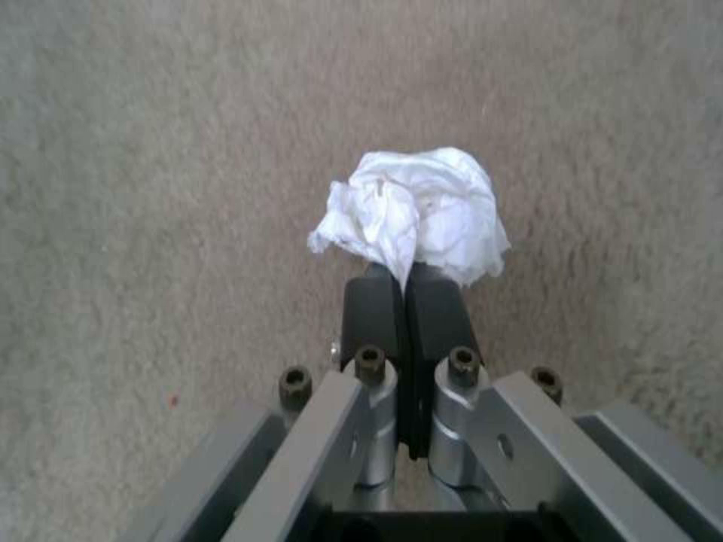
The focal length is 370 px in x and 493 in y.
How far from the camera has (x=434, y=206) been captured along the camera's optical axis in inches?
5.42

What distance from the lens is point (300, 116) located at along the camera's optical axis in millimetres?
162

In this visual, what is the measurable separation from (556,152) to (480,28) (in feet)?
0.17

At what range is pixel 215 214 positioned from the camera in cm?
16.1

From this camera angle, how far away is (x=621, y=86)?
0.15 meters

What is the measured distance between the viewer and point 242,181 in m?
0.16

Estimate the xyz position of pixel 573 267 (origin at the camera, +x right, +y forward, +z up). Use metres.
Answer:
(0.082, 0.142, 0.001)

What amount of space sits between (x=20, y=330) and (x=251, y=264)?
10.4cm

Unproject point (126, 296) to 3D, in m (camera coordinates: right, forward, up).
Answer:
(-0.106, 0.163, -0.008)

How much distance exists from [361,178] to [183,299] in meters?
0.09

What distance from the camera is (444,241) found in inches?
5.33

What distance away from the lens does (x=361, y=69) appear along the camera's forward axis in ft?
0.53

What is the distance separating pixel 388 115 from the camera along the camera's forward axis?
0.516 feet

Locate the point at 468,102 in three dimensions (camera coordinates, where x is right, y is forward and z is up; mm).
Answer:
(44, 154, 53)

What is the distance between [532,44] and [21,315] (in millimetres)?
239

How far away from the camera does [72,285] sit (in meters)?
0.16

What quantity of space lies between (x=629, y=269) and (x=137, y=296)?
20.5cm

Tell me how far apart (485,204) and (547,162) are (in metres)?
0.03
